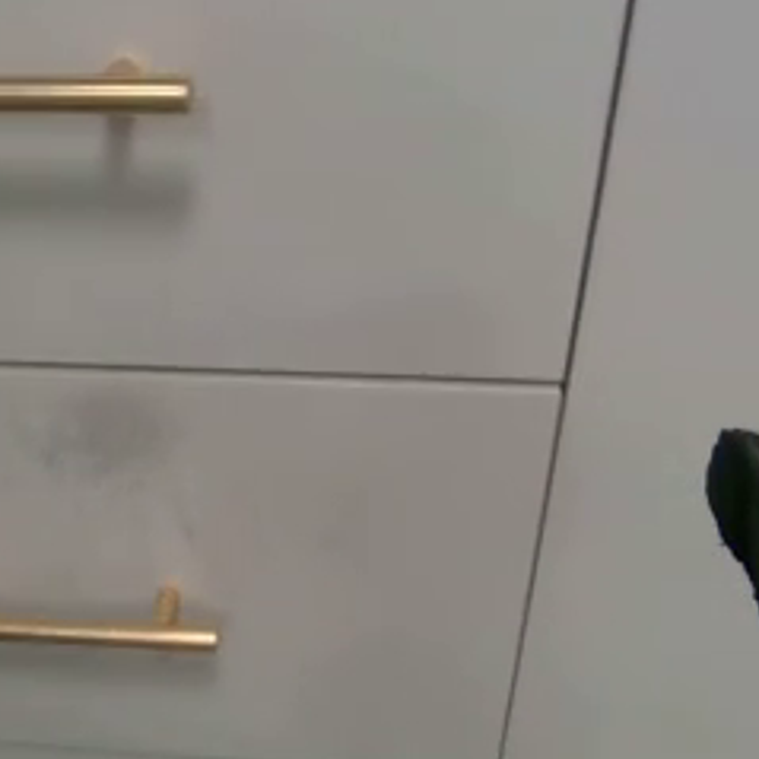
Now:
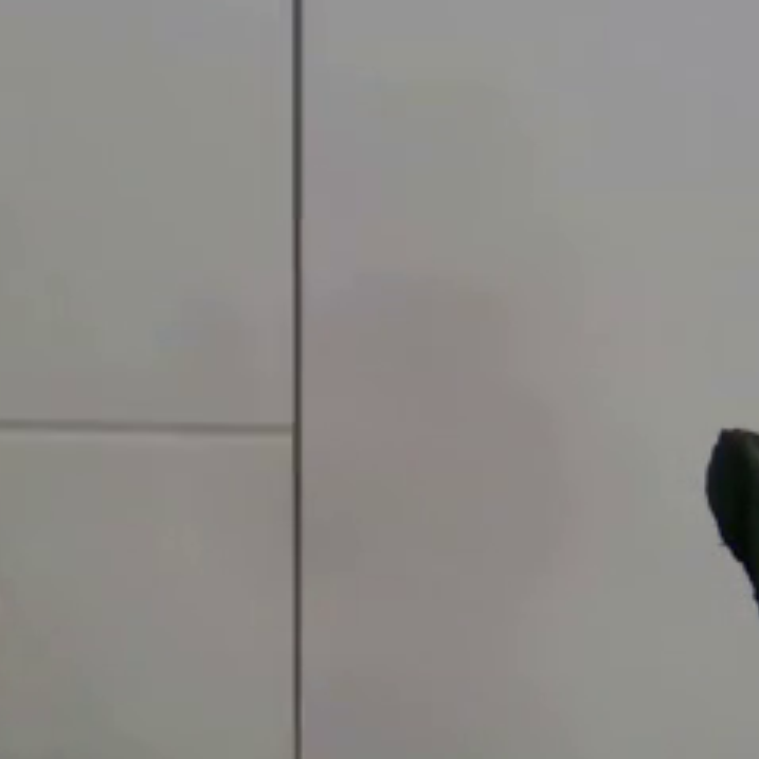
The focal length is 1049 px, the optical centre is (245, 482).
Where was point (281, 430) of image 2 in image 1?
[554, 386]
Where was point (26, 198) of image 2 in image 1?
[346, 155]
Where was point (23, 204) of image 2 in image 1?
[342, 161]
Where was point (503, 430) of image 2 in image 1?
out of view
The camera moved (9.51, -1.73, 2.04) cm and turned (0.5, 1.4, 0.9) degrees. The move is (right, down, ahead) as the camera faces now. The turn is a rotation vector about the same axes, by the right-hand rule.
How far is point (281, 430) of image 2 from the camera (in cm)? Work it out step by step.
In image 1: (554, 386)
Lens distortion: small
Without the rotation = (554, 386) rotated by (-0.5, -1.4, -0.9) degrees = (525, 391)
Parallax in x = 525 − 281 = 244 px
Pixels from centre = 525 − 245 = 280 px
Depth = (focal length × move right − pixels from centre × move ahead) / parallax = (1049 × 9.51 − 280 × 2.04) / 244 = (9975.99 − 571.2) / 244 = 9404.79 / 244 = 38.5 cm
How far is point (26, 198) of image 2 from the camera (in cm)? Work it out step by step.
In image 1: (346, 155)
Lens distortion: small
Without the rotation = (346, 155) rotated by (-0.5, -1.4, -0.9) degrees = (315, 164)
Parallax in x = 315 − 26 = 289 px
Pixels from centre = 315 − 245 = 70 px
Depth = (focal length × move right − pixels from centre × move ahead) / parallax = (1049 × 9.51 − 70 × 2.04) / 289 = (9975.99 − 142.8) / 289 = 9833.19 / 289 = 34.0 cm
